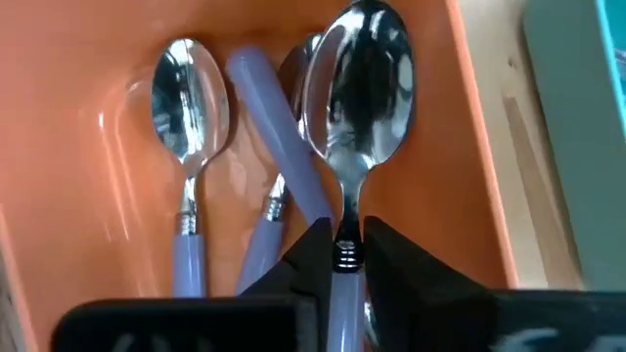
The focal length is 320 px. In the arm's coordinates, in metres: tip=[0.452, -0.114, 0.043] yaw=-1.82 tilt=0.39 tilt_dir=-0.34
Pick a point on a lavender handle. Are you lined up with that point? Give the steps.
Lavender handle: at (346, 311)
Going straight down, the gripper lands at: (349, 230)
Offset right in the picture ≈ 0.000 m
Offset up in the picture ≈ -0.027 m
Picture right, in the arm's axes = (cos(yaw), sin(yaw)) = (cos(-1.82), sin(-1.82)) = (-0.247, -0.969)
Picture up, in the arm's axes = (-sin(yaw), cos(yaw)) = (0.969, -0.247)
Move = offset right × picture right + offset up × picture up = 0.000 × (-0.247, -0.969) + (-0.027) × (0.969, -0.247) = (-0.026, 0.007) m
New position = tip + move = (0.452, -0.114) + (-0.026, 0.007) = (0.426, -0.107) m
Distance to move = √((-0.026)² + 0.007²) = 0.027 m
Lined up (within 0.02 m)? 0.027 ≥ 0.02, so no
